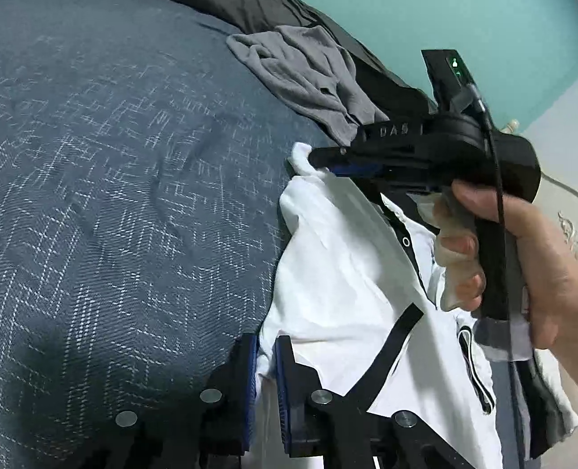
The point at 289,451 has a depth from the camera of 0.06 m.
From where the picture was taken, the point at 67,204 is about 0.09 m away.
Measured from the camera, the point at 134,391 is 0.07 m away.
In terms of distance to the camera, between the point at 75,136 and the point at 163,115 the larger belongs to the point at 163,115.
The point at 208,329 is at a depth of 0.11 m.
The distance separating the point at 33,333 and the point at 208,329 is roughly 0.07 m.
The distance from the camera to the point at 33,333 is 0.06 m.
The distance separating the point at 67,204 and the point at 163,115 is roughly 0.11 m.
